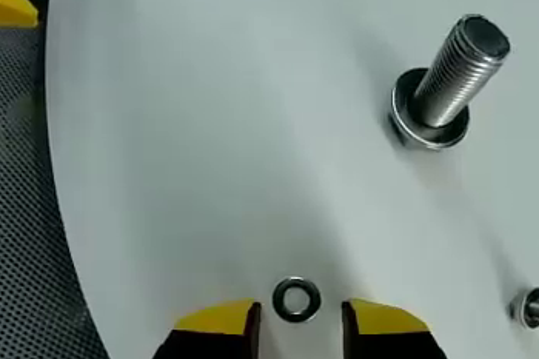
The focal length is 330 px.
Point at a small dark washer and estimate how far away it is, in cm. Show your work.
Location: (296, 301)
Opposite edges: (271, 300), (321, 300)
Size in the image = 321 − 271 = 50 px
Physical size ≈ 2.1 cm
Depth = focal length × physical size / size in the image = 330 × 2.1 / 50 = 13.9 cm
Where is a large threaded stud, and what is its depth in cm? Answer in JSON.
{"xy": [451, 82], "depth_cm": 9.8}
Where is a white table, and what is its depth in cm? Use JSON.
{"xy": [282, 39], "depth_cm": 16.2}
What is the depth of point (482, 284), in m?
0.12
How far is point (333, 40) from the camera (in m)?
0.16
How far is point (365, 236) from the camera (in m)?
0.13
